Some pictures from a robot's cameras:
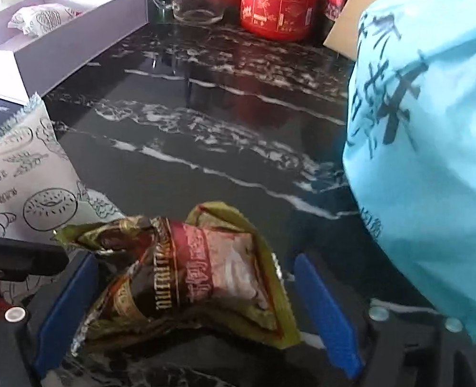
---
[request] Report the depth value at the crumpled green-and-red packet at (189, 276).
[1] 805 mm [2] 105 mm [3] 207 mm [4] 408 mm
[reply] [2] 105 mm
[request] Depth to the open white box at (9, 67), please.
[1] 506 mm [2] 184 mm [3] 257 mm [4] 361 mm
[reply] [2] 184 mm
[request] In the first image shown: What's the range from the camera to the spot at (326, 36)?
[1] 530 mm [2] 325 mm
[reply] [2] 325 mm
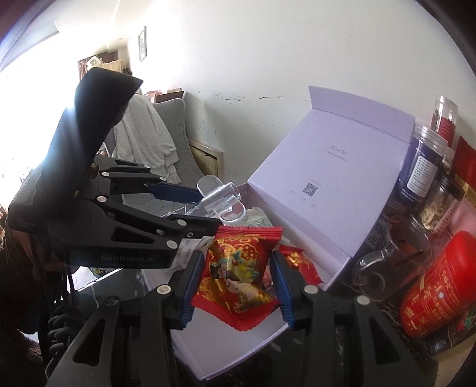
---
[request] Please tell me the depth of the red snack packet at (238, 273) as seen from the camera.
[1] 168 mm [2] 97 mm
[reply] [2] 97 mm
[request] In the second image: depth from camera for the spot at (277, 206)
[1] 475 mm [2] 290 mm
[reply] [2] 290 mm
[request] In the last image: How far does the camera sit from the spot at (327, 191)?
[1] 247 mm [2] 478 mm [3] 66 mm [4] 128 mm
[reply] [1] 247 mm
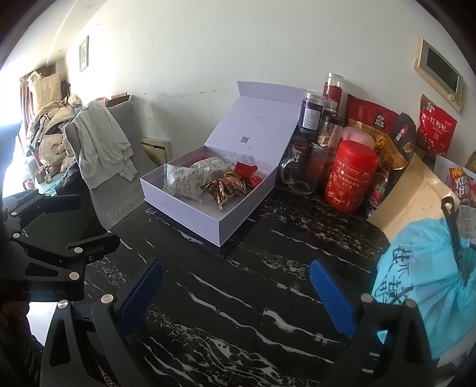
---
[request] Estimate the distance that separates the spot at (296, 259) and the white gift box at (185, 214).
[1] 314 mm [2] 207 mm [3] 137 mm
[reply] [2] 207 mm
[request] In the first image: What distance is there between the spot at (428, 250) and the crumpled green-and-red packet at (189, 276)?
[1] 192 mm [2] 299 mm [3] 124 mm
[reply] [3] 124 mm
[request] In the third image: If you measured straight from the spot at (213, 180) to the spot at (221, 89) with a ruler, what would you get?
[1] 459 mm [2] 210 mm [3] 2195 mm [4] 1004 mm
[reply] [1] 459 mm
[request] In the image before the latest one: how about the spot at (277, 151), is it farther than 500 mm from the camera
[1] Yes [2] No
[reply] [2] No
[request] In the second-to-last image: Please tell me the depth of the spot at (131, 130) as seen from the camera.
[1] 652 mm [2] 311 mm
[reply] [1] 652 mm
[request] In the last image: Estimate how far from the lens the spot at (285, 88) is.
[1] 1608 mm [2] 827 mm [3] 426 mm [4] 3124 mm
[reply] [3] 426 mm
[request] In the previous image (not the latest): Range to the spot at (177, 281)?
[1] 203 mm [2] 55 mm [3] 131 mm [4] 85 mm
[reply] [4] 85 mm
